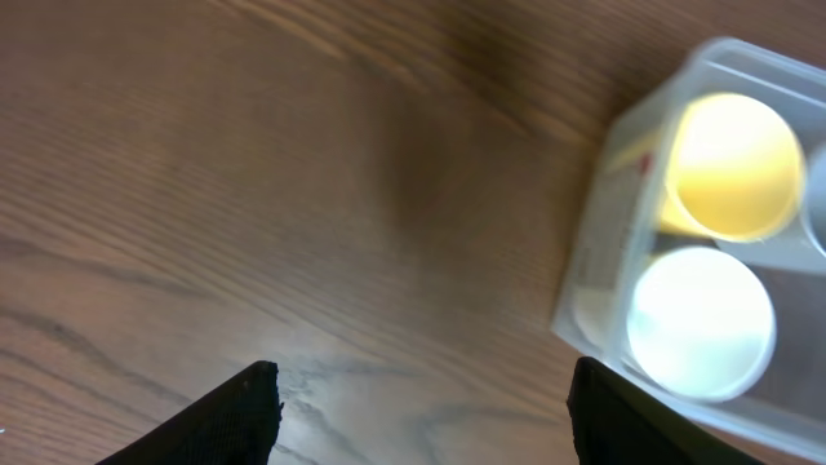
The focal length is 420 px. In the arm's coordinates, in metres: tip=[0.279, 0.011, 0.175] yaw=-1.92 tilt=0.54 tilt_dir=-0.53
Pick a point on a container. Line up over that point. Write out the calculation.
Container: at (776, 413)
Where the gripper would land: (384, 306)
Error right in the image ≈ 0.291 m
Error up in the image ≈ -0.077 m
Image right, in the arm's axes = (cos(yaw), sin(yaw)) = (cos(-1.92), sin(-1.92)) = (-0.342, -0.940)
Image up, in the arm's axes = (-sin(yaw), cos(yaw)) = (0.940, -0.342)
Move = error right * image right + error up * image up = 0.291 * (-0.342, -0.940) + (-0.077) * (0.940, -0.342) = (-0.172, -0.247) m
Goal = tip + move = (0.279, 0.011) + (-0.172, -0.247) = (0.107, -0.236) m
Distance to move = sqrt((-0.172)^2 + (-0.247)^2) = 0.301 m
Lined up before moving (within 0.02 m)? 0.301 >= 0.02, so no
